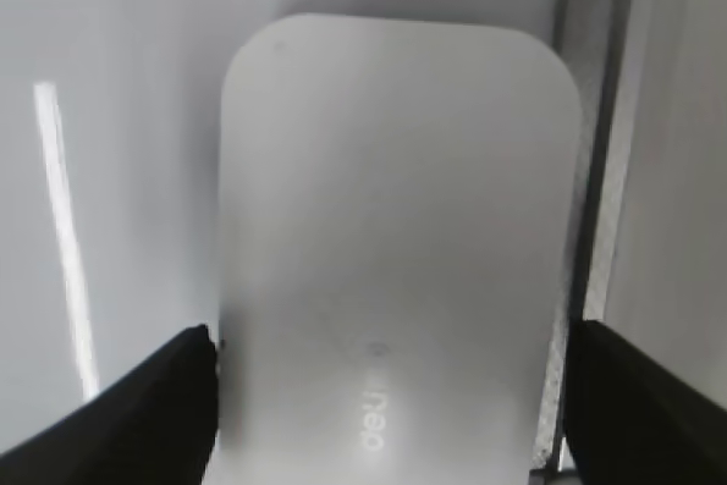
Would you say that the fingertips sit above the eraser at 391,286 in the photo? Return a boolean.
False

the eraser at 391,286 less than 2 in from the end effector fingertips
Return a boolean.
True

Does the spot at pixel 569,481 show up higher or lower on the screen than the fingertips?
Lower

